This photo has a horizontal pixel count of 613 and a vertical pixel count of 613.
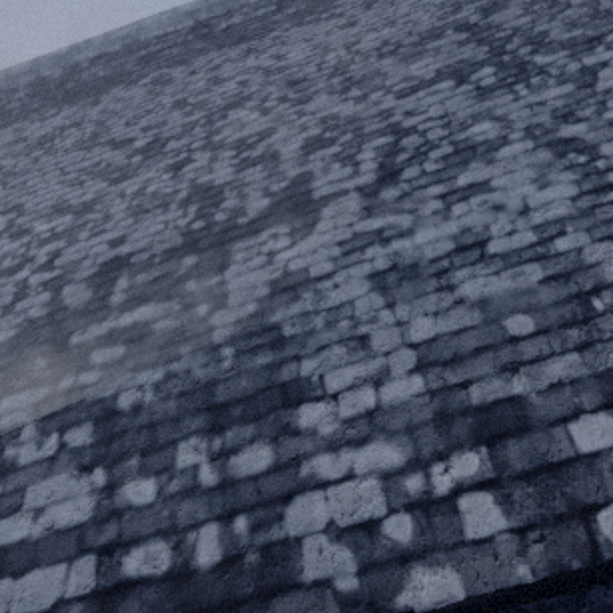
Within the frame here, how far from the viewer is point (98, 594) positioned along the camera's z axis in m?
4.42

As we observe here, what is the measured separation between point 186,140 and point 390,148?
107 inches

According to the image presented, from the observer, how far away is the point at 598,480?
3654 millimetres

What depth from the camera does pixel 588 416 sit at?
155 inches

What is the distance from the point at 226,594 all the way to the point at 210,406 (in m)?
1.48

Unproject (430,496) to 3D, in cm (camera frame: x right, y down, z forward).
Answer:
(81, 123, 399)

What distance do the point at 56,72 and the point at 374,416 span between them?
27.0 feet

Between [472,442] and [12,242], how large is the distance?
5.90 m

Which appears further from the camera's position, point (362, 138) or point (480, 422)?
point (362, 138)

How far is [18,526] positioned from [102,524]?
28.4 inches

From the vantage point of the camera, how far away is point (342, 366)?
4.88 metres

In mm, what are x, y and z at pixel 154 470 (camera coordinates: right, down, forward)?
(-1098, 1235, 4897)

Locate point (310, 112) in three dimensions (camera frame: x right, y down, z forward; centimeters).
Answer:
(10, -215, 739)

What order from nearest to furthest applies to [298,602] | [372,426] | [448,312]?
[298,602] → [372,426] → [448,312]

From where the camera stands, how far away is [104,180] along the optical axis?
7.99 meters

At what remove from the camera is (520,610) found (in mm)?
3672

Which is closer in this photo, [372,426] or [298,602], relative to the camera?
[298,602]

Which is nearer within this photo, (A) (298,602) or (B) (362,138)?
(A) (298,602)

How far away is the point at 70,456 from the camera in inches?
207

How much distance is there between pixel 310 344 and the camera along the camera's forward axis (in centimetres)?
513

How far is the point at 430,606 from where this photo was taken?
355cm

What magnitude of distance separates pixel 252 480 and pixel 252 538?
423mm

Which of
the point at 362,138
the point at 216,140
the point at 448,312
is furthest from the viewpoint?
the point at 216,140
